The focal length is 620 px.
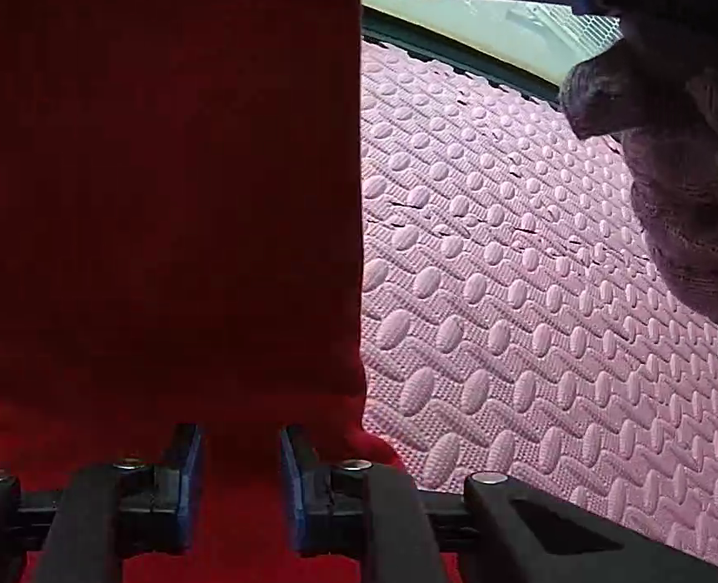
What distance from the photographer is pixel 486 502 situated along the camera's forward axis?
0.301 ft

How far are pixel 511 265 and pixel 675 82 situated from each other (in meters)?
0.289

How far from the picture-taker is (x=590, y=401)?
0.356 meters

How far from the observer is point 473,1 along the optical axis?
2.220 ft

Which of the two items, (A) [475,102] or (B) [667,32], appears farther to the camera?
(A) [475,102]

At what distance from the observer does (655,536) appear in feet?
0.990

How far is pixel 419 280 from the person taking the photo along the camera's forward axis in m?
0.353

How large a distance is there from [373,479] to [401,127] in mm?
417

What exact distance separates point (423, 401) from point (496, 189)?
25.2 cm

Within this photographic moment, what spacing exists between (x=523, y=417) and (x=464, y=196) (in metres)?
0.194

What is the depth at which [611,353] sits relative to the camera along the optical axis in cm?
40.5

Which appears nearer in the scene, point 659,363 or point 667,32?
point 667,32

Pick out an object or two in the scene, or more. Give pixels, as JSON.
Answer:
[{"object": "red knitted garment", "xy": [145, 134]}]

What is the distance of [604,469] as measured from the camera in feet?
1.050

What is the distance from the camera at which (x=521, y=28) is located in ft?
2.386

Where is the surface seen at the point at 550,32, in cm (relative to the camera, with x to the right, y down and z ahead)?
(26.5, -33.5, 74.4)

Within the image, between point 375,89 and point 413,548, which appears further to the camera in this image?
point 375,89

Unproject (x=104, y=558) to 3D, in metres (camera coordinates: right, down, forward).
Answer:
(-0.030, 0.034, 0.067)
